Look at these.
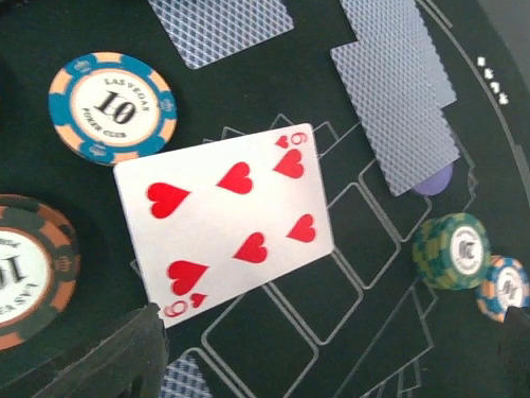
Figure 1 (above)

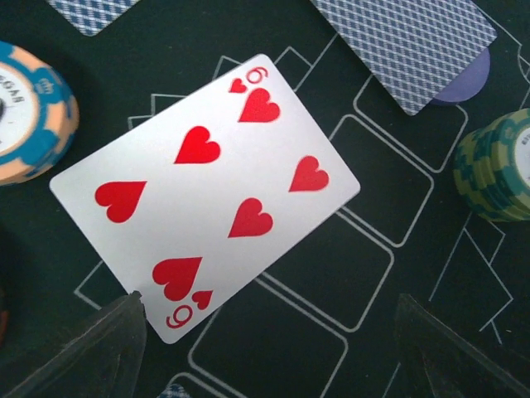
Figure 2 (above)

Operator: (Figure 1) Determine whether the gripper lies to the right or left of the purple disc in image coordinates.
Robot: Left.
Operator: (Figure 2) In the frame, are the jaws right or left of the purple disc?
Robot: Left.
